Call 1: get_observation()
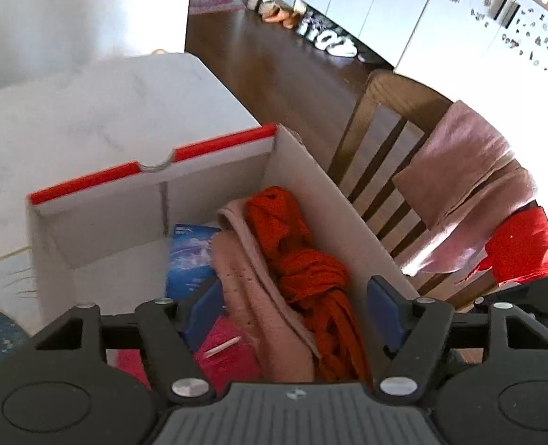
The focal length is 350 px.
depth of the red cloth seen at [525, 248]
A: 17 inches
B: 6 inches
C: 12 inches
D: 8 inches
A: 17 inches
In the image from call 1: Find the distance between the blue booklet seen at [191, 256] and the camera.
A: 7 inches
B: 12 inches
B: 12 inches
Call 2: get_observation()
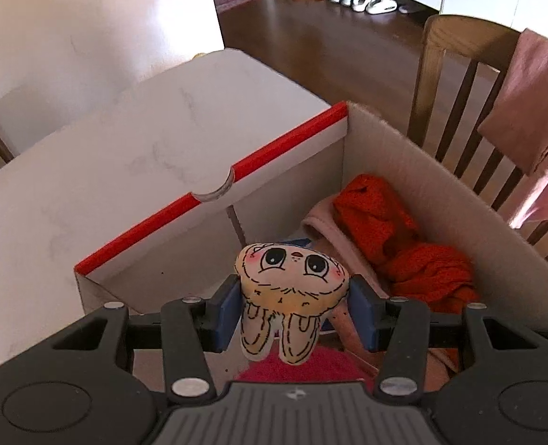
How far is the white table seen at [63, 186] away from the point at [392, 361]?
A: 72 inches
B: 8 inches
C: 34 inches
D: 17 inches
D: 17 inches
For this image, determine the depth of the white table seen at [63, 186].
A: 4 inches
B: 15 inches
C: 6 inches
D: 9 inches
B: 15 inches
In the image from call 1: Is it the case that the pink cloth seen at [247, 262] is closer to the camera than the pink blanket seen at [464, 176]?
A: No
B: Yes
B: Yes
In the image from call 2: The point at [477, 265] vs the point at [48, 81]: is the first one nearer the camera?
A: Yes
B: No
A: Yes
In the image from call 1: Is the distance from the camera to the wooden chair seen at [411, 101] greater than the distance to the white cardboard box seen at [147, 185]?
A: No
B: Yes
B: Yes
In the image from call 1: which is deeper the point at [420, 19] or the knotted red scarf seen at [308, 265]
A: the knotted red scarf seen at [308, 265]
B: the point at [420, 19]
B: the point at [420, 19]
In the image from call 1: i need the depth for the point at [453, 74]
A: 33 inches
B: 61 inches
B: 61 inches
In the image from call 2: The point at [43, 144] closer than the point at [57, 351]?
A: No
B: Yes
A: No
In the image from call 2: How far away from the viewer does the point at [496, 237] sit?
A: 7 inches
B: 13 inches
A: 7 inches
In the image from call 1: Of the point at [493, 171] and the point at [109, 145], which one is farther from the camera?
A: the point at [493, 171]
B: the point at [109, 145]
A: the point at [493, 171]
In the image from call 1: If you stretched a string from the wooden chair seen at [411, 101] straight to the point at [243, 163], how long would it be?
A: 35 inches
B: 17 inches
B: 17 inches
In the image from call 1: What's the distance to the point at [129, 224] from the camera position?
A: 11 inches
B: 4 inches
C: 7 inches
A: 11 inches
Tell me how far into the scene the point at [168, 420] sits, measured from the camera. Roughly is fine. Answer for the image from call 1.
2 inches
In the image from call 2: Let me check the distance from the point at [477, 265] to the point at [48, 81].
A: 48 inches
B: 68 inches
A: 48 inches
